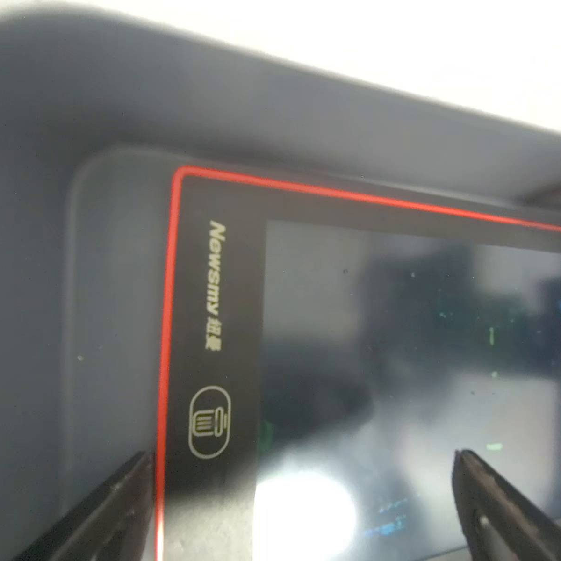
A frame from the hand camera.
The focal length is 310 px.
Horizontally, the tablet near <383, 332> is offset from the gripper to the right.
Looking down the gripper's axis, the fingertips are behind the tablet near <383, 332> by 50 millimeters.
